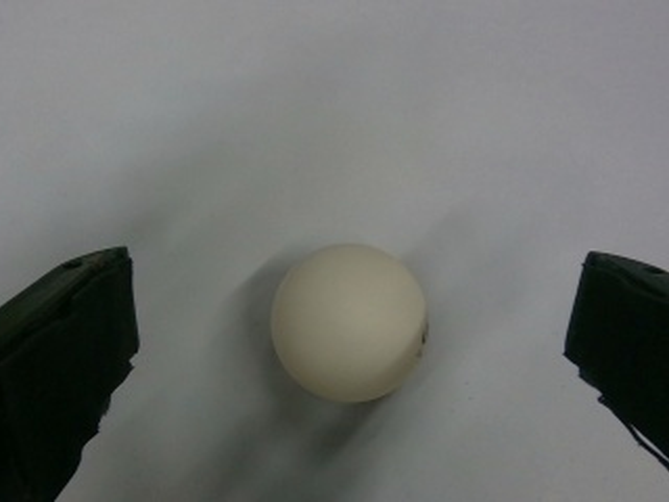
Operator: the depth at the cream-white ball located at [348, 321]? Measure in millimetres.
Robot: ~101 mm
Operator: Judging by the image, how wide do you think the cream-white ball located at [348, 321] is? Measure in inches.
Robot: ~1.5 in
